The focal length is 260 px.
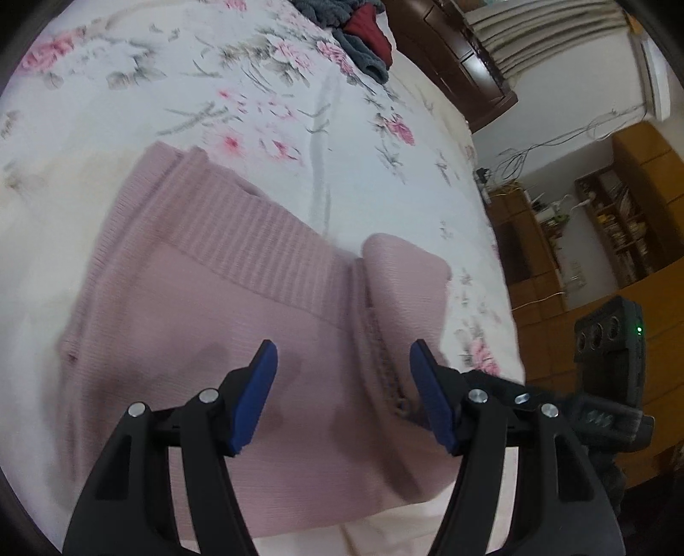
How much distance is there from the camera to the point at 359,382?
21.8 centimetres

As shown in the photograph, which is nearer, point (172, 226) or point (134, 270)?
point (134, 270)

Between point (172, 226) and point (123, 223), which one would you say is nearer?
point (123, 223)

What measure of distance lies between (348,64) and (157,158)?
588mm

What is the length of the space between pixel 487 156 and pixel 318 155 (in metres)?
1.928

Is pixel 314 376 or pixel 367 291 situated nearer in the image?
pixel 314 376

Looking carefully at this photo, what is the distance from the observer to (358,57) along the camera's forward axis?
527mm

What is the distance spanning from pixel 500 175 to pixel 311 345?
2.231 m

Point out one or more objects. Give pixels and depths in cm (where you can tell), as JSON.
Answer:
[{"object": "dark wooden headboard", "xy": [452, 55]}, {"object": "bed stand wooden shelves", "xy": [615, 222]}, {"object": "pink knitted sweater", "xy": [205, 324], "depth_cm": 15.2}]

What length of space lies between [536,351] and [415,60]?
1.839m

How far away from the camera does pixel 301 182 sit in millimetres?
267

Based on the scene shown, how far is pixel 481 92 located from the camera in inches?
44.55

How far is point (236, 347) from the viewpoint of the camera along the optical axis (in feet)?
0.533

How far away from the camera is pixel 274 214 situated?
21.2 centimetres

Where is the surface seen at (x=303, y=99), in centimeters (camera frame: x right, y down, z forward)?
(-6.3, -27.3, 32.2)

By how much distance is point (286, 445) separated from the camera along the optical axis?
15.9 centimetres

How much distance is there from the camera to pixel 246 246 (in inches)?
7.54

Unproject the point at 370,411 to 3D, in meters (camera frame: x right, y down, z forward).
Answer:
(0.023, 0.116, 0.214)
